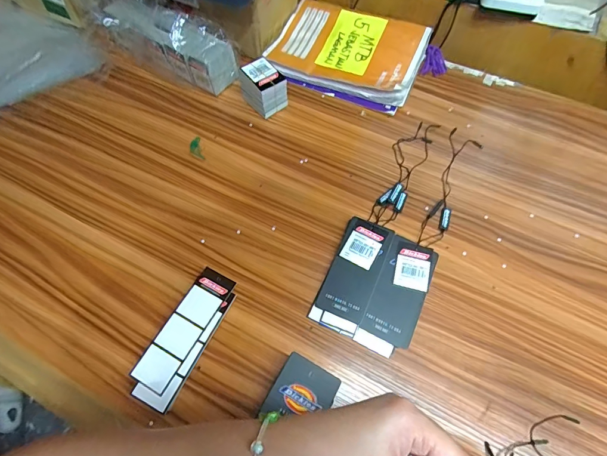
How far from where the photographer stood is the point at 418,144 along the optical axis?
0.465m

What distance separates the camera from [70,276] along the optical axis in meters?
0.396

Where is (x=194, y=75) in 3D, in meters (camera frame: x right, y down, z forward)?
(-0.149, -0.207, 0.500)

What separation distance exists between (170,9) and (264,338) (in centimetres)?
46.6

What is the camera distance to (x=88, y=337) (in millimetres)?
364

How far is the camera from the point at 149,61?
0.540 metres

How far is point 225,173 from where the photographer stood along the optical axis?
450mm

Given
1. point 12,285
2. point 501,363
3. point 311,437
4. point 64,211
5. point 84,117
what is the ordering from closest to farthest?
point 311,437 → point 501,363 → point 12,285 → point 64,211 → point 84,117

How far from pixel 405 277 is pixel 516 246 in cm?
13.2

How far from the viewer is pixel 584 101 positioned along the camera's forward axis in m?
0.500

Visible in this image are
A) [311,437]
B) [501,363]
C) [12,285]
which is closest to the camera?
[311,437]

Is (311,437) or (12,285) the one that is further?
(12,285)

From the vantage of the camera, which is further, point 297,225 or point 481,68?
point 481,68

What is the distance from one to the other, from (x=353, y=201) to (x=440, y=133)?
0.155 m

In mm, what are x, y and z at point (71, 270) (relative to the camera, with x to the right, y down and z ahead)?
(-252, 46, 399)

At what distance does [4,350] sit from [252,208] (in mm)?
283

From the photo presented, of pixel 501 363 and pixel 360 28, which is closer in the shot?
pixel 501 363

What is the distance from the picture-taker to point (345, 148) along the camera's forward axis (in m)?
0.465

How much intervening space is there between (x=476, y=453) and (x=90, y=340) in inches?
14.59

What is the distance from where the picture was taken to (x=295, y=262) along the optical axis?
39.8 centimetres

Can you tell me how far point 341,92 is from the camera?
504 mm

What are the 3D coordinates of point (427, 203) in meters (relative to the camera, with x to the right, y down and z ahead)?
(0.143, -0.028, 0.424)

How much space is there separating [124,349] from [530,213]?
1.488ft
